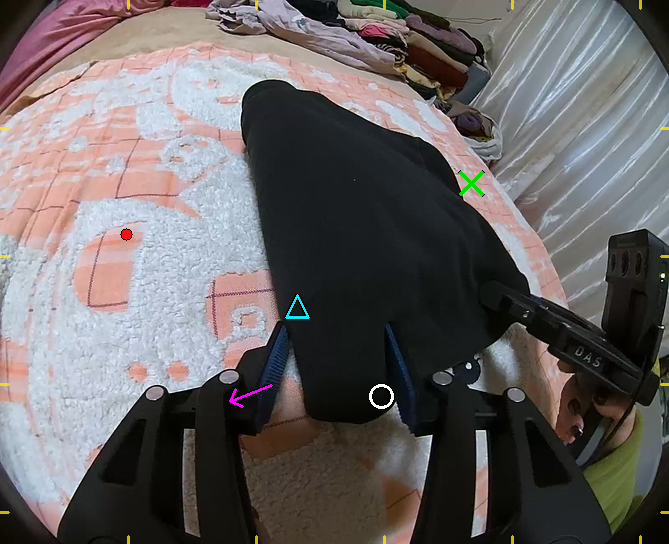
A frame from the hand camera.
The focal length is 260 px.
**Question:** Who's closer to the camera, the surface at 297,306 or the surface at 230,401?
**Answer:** the surface at 230,401

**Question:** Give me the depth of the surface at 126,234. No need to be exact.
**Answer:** approx. 12 cm

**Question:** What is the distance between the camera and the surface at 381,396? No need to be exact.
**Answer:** approx. 10 cm

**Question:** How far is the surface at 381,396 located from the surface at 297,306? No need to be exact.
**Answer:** approx. 5 cm

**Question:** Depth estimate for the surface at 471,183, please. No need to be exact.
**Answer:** approx. 37 cm

